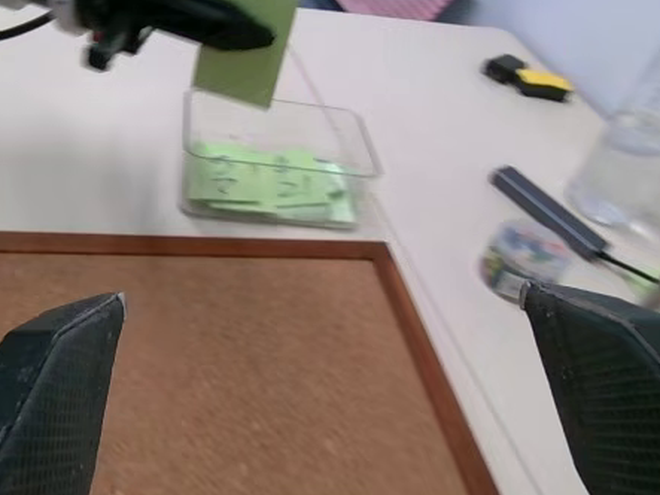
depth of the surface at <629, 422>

7.7 cm

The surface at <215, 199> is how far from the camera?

43.0 cm

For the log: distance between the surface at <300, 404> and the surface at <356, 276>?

11.9 cm

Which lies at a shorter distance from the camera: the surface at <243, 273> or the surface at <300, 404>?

The surface at <300, 404>

